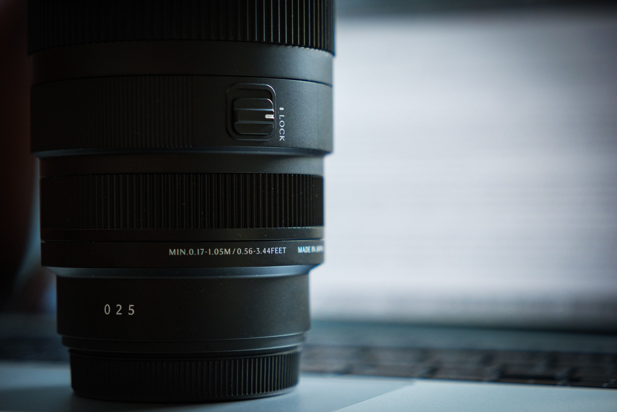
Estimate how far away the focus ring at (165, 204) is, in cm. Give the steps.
Edges: (41, 201), (322, 201)
Real size ≈ 6.9 cm
Size in the image = 322 - 41 = 281 px
Focal length ≈ 1280 px
Depth = focal length × real size / size in the image = 1280 × 6.9 / 281 = 31.4 cm
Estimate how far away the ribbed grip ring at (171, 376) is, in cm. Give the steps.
Edges: (71, 377), (297, 376)
Real size ≈ 5.5 cm
Size in the image = √((297 - 71)² + (377 - 376)²) = 226 px
Depth = focal length × real size / size in the image = 1280 × 5.5 / 226 = 31.2 cm
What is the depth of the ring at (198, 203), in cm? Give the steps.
Edges: (40, 200), (322, 200)
Real size ≈ 6.9 cm
Size in the image = 322 - 40 = 282 px
Depth = focal length × real size / size in the image = 1280 × 6.9 / 282 = 31.3 cm
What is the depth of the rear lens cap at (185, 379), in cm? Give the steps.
Edges: (71, 377), (299, 376)
Real size ≈ 5.6 cm
Size in the image = √((299 - 71)² + (377 - 376)²) = 228 px
Depth = focal length × real size / size in the image = 1280 × 5.6 / 228 = 31.4 cm
